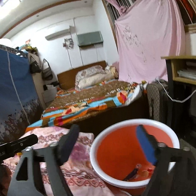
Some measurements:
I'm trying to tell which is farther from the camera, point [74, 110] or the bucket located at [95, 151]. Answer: Point [74, 110].
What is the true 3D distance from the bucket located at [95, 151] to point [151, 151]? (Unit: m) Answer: Around 0.235 m.
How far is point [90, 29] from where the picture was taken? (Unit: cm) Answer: Around 229.6 cm.
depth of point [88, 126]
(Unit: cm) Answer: Around 69.9 cm.
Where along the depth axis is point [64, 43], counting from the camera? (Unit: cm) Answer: Around 226.8 cm.
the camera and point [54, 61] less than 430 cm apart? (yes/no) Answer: Yes.
